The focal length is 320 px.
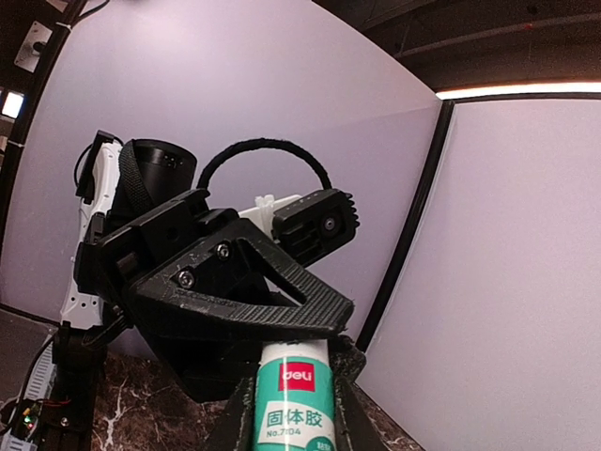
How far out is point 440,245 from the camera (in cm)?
82.6

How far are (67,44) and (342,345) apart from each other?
721mm

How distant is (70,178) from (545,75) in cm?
282.4

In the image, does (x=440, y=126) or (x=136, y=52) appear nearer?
(x=136, y=52)

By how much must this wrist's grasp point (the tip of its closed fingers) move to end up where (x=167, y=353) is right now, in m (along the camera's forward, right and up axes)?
(0.036, -0.056, -0.005)

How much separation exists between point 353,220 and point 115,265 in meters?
0.14

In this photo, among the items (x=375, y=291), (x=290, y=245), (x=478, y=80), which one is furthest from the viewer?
(x=478, y=80)

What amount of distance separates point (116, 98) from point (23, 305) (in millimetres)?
507

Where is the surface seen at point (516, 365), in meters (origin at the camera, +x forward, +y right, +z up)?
(0.531, 0.485, -0.301)

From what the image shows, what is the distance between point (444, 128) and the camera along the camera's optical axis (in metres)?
0.90

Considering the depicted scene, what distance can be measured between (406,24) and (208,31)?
3.11 m

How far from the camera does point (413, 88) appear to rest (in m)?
0.84

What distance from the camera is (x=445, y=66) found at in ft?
8.66

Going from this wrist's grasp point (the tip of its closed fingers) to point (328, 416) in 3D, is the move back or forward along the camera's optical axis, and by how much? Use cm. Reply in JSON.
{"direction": "back", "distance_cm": 2.4}

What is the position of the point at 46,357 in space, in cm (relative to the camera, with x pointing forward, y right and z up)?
(45.4, -46.6, -24.9)

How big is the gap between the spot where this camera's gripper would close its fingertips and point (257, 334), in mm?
21

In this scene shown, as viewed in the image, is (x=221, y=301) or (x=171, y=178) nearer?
(x=221, y=301)

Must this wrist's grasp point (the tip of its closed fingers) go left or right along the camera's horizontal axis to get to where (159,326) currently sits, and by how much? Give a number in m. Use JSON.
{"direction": "left", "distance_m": 0.052}

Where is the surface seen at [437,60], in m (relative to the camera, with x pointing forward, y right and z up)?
(2.693, 1.447, 1.646)

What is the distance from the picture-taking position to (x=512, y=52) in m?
1.98

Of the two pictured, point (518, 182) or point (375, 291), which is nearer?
point (518, 182)

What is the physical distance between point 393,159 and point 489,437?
759 millimetres

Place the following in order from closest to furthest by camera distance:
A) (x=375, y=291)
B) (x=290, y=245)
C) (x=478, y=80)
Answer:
1. (x=290, y=245)
2. (x=375, y=291)
3. (x=478, y=80)

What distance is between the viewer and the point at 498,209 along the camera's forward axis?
0.69 metres

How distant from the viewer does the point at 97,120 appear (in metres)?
0.54

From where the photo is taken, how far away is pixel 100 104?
0.53m

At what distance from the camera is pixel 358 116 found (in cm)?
78.9
